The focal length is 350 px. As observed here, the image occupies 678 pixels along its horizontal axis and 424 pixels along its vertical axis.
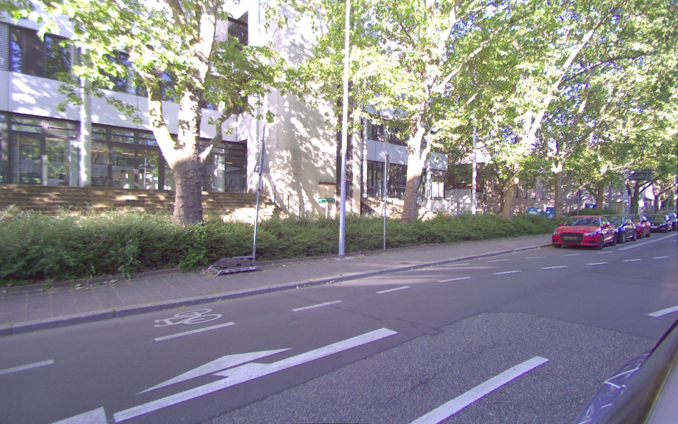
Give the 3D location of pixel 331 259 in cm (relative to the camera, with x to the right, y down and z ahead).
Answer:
(-8, 144, 1009)

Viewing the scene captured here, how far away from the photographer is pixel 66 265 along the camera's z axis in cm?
653

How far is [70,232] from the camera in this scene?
22.9 feet

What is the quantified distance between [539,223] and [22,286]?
2407 cm

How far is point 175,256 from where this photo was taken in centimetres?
780

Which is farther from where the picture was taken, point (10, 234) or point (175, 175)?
point (175, 175)

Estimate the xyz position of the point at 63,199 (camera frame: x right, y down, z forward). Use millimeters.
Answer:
(-9753, -306, 12631)

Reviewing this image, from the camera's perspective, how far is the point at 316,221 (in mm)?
12325

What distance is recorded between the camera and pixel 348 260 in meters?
10.1

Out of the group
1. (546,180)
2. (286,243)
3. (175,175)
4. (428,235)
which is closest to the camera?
(175,175)

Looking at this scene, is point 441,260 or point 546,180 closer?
point 441,260

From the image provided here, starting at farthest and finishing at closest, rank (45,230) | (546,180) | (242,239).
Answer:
(546,180), (242,239), (45,230)

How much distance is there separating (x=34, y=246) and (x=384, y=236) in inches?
357

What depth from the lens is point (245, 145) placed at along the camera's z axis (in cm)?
2278

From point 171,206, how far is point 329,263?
4171 millimetres

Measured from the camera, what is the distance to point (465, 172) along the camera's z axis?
143ft

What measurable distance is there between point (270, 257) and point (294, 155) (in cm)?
1066

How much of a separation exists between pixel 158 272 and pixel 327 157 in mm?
14285

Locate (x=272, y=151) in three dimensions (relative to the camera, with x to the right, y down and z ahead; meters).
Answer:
(-3.38, -2.96, 19.14)

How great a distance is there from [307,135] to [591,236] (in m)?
14.2

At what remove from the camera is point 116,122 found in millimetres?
17933

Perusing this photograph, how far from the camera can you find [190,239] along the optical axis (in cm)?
792

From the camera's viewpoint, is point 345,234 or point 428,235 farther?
point 428,235
